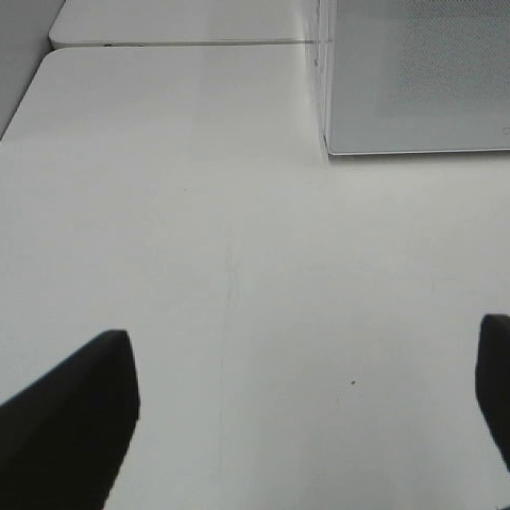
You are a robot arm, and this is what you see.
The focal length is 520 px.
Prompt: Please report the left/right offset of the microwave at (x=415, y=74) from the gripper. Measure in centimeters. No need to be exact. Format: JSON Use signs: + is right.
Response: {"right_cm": 10}

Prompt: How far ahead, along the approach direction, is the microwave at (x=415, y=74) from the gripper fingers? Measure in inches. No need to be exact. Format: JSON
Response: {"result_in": 15}

